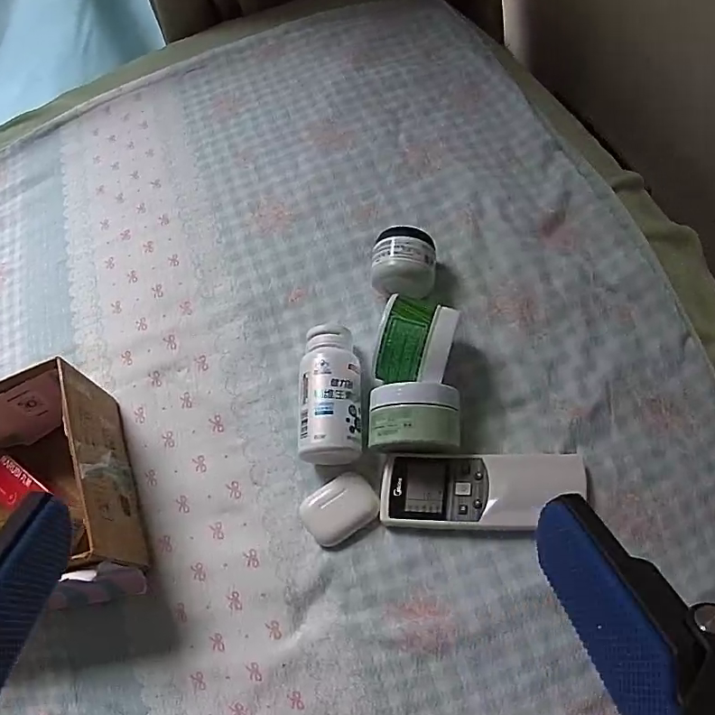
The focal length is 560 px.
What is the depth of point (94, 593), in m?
0.401
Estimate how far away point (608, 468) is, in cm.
37.8
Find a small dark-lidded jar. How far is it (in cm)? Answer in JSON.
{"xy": [404, 262], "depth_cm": 44.9}
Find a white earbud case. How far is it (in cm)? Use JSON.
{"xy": [338, 510], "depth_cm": 40.9}
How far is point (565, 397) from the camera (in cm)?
41.0
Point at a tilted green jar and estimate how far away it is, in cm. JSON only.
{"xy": [413, 338], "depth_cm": 40.4}
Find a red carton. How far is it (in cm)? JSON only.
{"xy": [9, 478], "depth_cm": 44.7}
